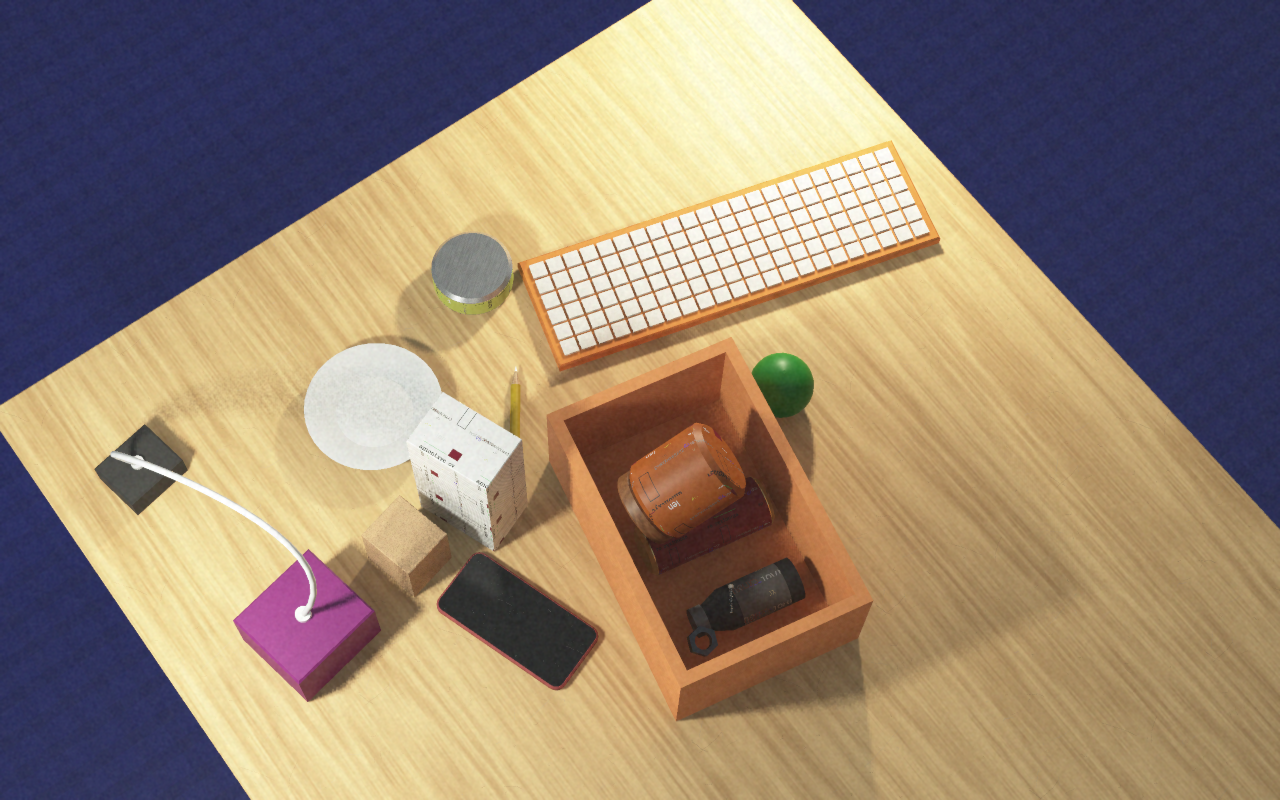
- camera depth of the ball @ 784,383: 6.7 feet
- width of the box @ 407,545 in scene: 0.3 feet
- required jaw opening for the ball @ 784,383: 0.2 feet
- the box @ 407,545 ↔ the plate @ 369,404 distance: 0.6 feet
- width of the can @ 472,273: 0.3 feet
- the can @ 472,273 observed depth: 7.0 feet
